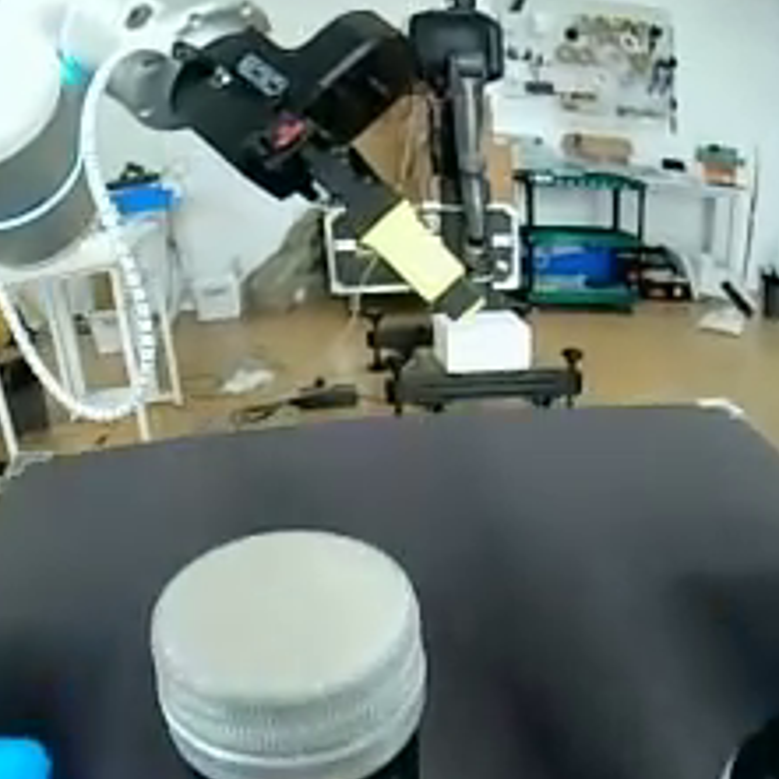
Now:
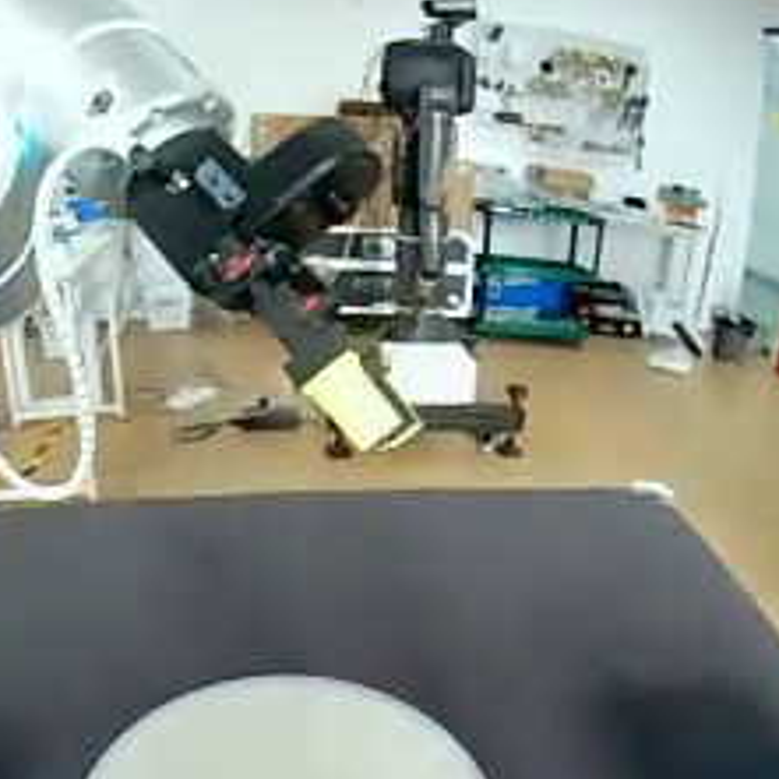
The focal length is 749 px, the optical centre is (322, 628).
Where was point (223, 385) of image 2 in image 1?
[279, 368]
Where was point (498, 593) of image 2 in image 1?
[573, 498]
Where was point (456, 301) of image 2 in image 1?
[504, 271]
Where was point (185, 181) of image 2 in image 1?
[228, 75]
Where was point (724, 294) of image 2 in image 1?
[769, 252]
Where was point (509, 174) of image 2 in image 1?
[546, 144]
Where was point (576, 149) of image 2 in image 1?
[610, 115]
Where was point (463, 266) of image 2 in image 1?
[508, 237]
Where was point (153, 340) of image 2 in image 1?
[204, 330]
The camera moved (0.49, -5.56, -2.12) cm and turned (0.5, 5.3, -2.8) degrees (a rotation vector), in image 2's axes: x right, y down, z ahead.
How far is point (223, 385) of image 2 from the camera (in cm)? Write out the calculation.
Same point in image 1: (279, 368)
Lens distortion: too large to triangulate
Depth ≈ 290.6 cm
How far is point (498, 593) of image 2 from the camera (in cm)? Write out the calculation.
Same point in image 1: (573, 498)
Lens distortion: too large to triangulate
Depth ≈ 55.0 cm
